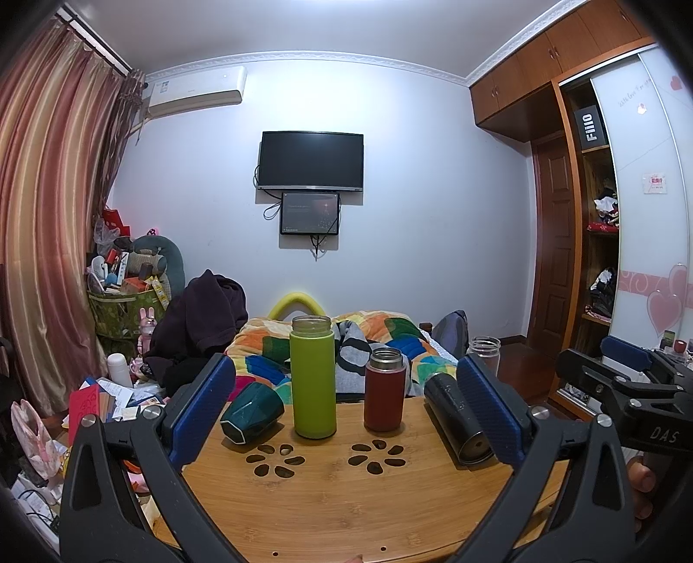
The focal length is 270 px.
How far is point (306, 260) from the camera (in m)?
1.88
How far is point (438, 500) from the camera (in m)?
0.21
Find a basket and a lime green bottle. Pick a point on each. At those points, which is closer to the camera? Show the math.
Basket: at (126, 312), depth: about 124.9 cm
Lime green bottle: at (313, 377), depth: about 33.7 cm
Depths: 33.7 < 124.9
Answer: lime green bottle
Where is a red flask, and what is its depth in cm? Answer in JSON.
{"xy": [384, 390], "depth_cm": 35.4}
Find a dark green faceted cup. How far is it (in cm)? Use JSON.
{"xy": [251, 414], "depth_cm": 31.8}
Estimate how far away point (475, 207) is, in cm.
202.3
